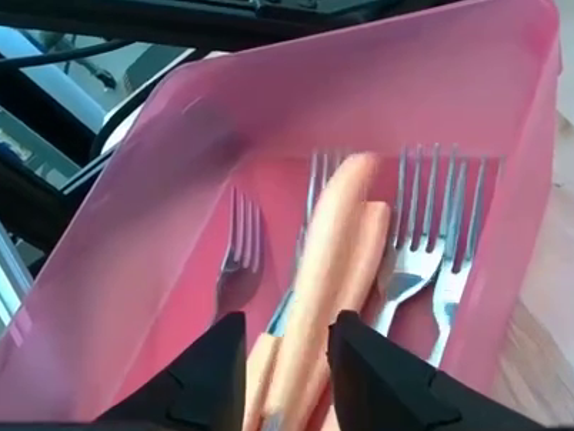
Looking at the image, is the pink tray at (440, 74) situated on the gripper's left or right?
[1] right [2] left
1
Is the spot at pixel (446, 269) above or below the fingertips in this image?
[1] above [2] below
1
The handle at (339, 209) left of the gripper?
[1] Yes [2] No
2
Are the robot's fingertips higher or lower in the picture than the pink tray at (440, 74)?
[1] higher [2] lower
2
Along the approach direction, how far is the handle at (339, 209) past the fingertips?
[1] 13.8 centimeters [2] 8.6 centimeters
2
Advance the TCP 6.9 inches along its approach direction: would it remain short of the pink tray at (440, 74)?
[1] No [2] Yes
1
